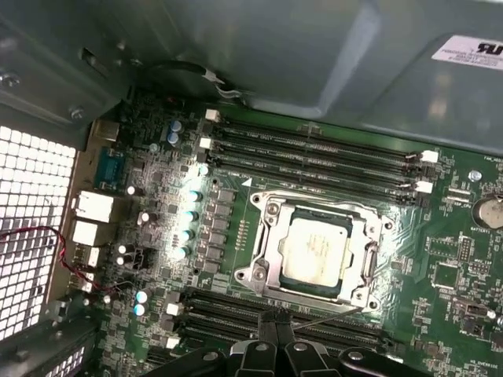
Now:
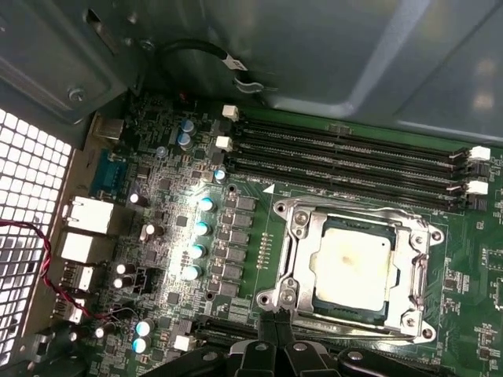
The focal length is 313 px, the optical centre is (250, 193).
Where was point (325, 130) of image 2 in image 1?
[298, 131]
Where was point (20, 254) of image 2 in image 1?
[40, 241]
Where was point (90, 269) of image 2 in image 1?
[97, 249]
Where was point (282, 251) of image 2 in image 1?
[256, 236]
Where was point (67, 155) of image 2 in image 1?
[72, 158]
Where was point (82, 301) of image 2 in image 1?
[92, 275]
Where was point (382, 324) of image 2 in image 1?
[336, 297]
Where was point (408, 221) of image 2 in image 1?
[364, 213]
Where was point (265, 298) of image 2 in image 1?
[241, 274]
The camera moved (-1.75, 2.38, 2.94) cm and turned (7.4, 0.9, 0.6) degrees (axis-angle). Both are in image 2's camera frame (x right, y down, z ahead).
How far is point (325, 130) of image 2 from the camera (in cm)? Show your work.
Match in image 1: (298, 131)
Lens distortion: small
Without the rotation = (298, 131) rotated by (-7.4, -0.9, -0.6) degrees = (292, 172)
Disparity in y = 172 - 130 = 42 px
Pixels from centre = 172 - 193 = -21 px
Depth = (focal length × move down - pixels from centre × move ahead) / disparity = (313 × 2.38 - (-21) × 2.94) / 42 = (744.94 - (-61.74)) / 42 = 806.68 / 42 = 19.2 cm
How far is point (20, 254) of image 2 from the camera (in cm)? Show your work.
Match in image 1: (40, 241)
Lens distortion: small
Without the rotation = (40, 241) rotated by (-7.4, -0.9, -0.6) degrees = (27, 287)
Disparity in y = 287 - 254 = 33 px
Pixels from centre = 287 - 193 = 94 px
Depth = (focal length × move down - pixels from centre × move ahead) / disparity = (313 × 2.38 - 94 × 2.94) / 33 = (744.94 - 276.36) / 33 = 468.58 / 33 = 14.2 cm
